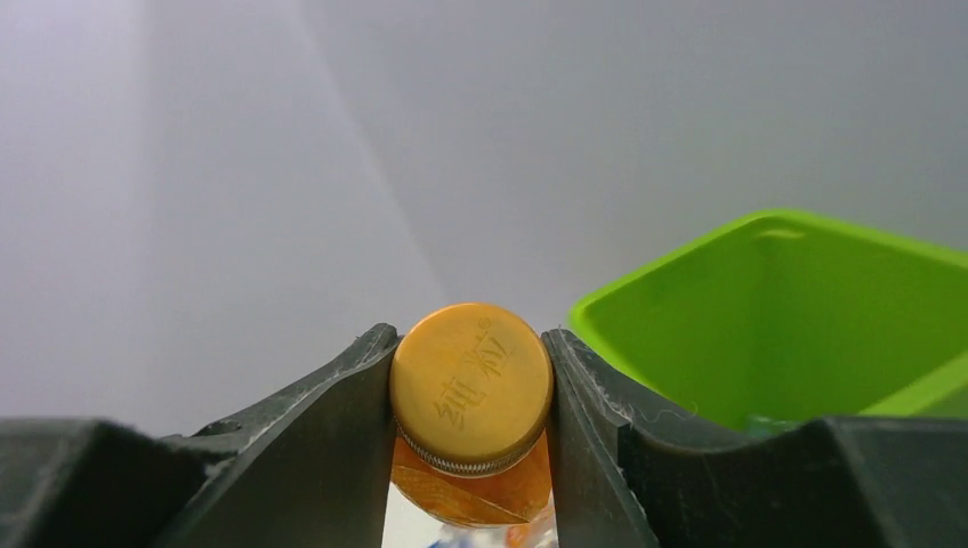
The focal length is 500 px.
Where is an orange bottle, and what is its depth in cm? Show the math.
Pixel: (472, 379)
Endpoints: (395, 414), (547, 414)
Apparent span = 547 - 395 = 152 px
Real span ≈ 3.4 cm
Depth = focal length · real span / apparent span = 500 · 3.4 / 152 = 11.2 cm
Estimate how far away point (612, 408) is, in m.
0.083
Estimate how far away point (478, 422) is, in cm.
10.9
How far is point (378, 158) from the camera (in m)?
1.016
